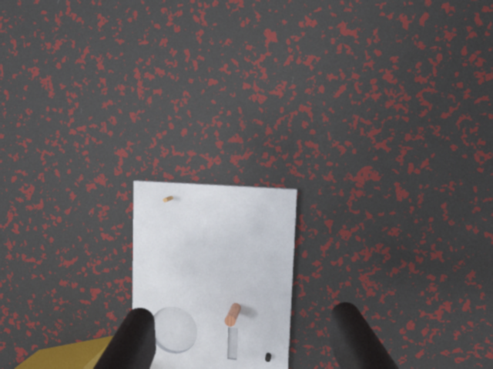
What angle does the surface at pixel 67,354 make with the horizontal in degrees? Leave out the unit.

90

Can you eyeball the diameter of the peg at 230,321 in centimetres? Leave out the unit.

1.0

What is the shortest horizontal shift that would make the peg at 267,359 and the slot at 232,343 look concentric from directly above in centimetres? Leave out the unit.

3.5

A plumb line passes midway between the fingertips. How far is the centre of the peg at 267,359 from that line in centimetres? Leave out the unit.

11.8

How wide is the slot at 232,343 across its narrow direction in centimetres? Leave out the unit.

0.9

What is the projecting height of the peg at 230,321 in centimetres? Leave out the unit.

2.8

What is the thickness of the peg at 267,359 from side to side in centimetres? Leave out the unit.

0.5

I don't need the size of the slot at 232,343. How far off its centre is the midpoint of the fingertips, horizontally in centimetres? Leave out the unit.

11.7

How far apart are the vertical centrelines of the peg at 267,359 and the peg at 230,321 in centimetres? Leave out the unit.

5.3

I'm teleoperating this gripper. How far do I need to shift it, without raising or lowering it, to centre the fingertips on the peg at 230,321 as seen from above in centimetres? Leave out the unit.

8.4

